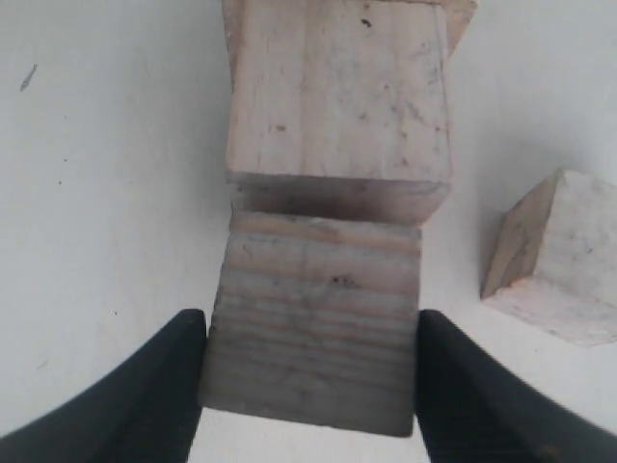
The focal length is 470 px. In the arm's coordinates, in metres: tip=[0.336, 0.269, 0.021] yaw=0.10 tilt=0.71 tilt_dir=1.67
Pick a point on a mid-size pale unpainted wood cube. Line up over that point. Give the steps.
Mid-size pale unpainted wood cube: at (551, 277)
Where the gripper would land: (304, 338)
Offset right in the image ≈ 0.071 m
Offset up in the image ≈ 0.019 m
Image right, in the arm's axes = (cos(yaw), sin(yaw)) = (cos(0.10), sin(0.10)) = (0.995, 0.100)
Image up, in the arm's axes = (-sin(yaw), cos(yaw)) = (-0.100, 0.995)
Move = offset right × image right + offset up × image up = 0.071 × (0.995, 0.100) + 0.019 × (-0.100, 0.995) = (0.069, 0.026) m
Target = tip + move = (0.336, 0.269) + (0.069, 0.026) = (0.405, 0.295) m
Distance to move = √(0.069² + 0.026²) = 0.074 m
Already lined up (within 0.02 m)? 0.074 ≥ 0.02, so no
